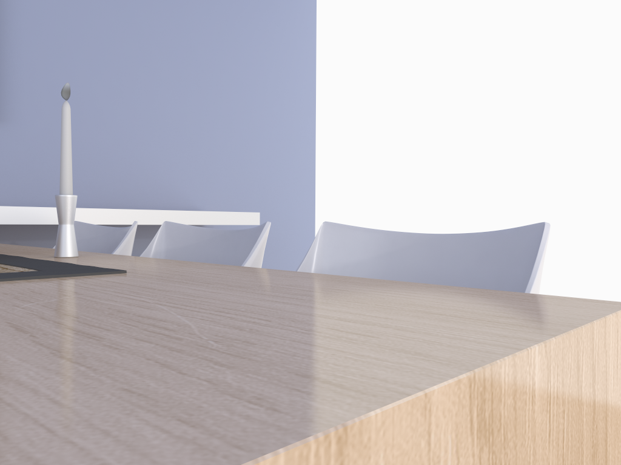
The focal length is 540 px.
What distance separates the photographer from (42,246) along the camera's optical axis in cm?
234

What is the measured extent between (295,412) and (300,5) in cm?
360

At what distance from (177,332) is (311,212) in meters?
3.22

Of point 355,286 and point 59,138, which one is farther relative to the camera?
point 59,138

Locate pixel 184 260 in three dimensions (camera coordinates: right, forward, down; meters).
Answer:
(-0.34, 1.43, 0.07)

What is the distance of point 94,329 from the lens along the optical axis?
0.35 meters

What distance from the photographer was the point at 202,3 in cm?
292

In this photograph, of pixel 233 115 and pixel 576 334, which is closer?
pixel 576 334

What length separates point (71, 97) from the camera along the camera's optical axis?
7.93 feet

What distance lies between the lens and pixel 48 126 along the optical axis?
2.35 m

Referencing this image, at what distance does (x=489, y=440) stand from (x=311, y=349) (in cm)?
10

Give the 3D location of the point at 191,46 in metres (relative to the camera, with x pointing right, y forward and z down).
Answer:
(-0.63, 2.87, -0.99)

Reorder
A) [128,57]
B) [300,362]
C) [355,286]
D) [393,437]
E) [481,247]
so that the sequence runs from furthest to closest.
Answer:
[128,57]
[481,247]
[355,286]
[300,362]
[393,437]

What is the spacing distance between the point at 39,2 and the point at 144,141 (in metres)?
0.73

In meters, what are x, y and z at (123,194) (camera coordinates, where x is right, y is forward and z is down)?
(-0.91, 2.60, -0.18)

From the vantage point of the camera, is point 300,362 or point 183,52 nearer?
point 300,362

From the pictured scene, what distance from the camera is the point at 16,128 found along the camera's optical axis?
2.26 metres

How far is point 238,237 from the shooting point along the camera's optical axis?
1333 millimetres

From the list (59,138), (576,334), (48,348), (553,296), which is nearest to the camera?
(48,348)

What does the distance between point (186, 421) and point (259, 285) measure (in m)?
0.41

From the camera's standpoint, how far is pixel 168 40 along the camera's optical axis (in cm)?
277

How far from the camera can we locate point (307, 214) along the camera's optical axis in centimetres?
353

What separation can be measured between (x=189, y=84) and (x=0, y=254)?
1.98 m
